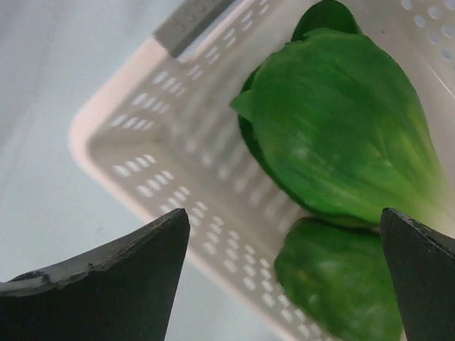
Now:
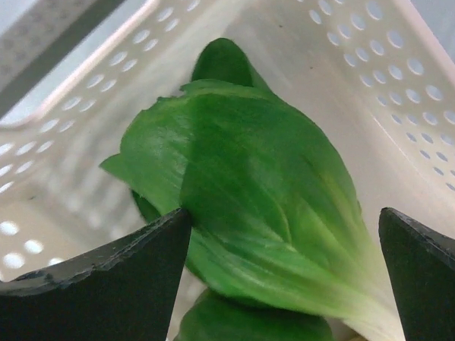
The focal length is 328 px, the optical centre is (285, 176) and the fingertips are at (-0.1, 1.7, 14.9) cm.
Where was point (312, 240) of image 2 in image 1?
[403, 157]
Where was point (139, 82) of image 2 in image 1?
[249, 42]
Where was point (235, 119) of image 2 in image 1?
[346, 56]
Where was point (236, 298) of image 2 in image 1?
[333, 215]
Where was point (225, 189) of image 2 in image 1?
[338, 114]
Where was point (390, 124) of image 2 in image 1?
[451, 77]
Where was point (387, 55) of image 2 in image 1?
out of view
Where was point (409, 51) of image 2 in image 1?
out of view
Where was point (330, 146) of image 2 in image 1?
[410, 84]
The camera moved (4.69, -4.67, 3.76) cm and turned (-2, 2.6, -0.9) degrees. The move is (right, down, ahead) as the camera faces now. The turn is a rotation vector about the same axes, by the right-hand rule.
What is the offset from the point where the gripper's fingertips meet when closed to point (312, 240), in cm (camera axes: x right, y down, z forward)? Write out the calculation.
Same point in image 1: (403, 157)
Lens distortion: small
Without the rotation = (403, 157) rotated by (2, -2.6, 0.9) degrees = (387, 148)
Parallax in y = 148 − 240 = -92 px
Pixels from centre = 148 − 176 = -28 px
Depth = (focal length × move down − pixels from centre × move ahead) ÷ parallax = (328 × (-4.67) − (-28) × 3.76) ÷ (-92) = (-1531.76 − (-105.28)) ÷ (-92) = -1426.48 ÷ (-92) = 15.5 cm
Right of the camera = (x − centre x) × depth ÷ focal length = (312 − 285) × 15.5 ÷ 328 = 1.3 cm
Down from the camera = (y − centre y) × depth ÷ focal length = (240 − 176) × 15.5 ÷ 328 = 3.0 cm
Offset = (right, down, depth) − fingertips = (1.3, 3.0, 15.5) − (-0.1, 1.7, 14.9) = (1.4, 1.3, 0.6) cm
Between the fingers? maybe
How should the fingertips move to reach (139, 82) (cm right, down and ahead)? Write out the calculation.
Same point in image 1: (249, 42)
Lens distortion: small
Without the rotation = (249, 42) rotated by (2, -2.6, 0.9) degrees = (235, 27)
Parallax in x = 235 − 139 = 96 px
Pixels from centre = 235 − 285 = -50 px
Depth = (focal length × move right − pixels from centre × move ahead) ÷ parallax = (328 × 4.69 − (-50) × 3.76) ÷ 96 = (1538.32 − (-188)) ÷ 96 = 1726.32 ÷ 96 = 18.0 cm
Right of the camera = (x − centre x) × depth ÷ focal length = (139 − 285) × 18.0 ÷ 328 = -8.0 cm
Down from the camera = (y − centre y) × depth ÷ focal length = (82 − 176) × 18.0 ÷ 328 = -5.2 cm
Offset = (right, down, depth) − fingertips = (-8.0, -5.2, 18.0) − (-0.1, 1.7, 14.9) = (-7.9, -6.9, 3.1) cm
Between the fingers? no
